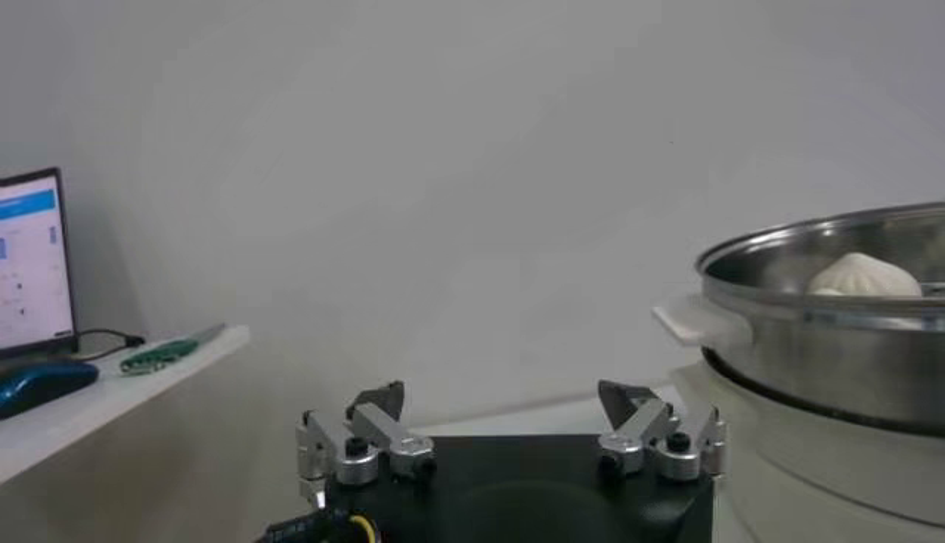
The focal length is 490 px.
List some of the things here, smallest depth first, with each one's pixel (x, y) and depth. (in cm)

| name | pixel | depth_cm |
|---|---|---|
| metal steamer pot | [879, 363] | 24.8 |
| white steamed bun | [854, 273] | 39.0 |
| blue computer mouse | [22, 387] | 41.4 |
| laptop | [37, 317] | 65.3 |

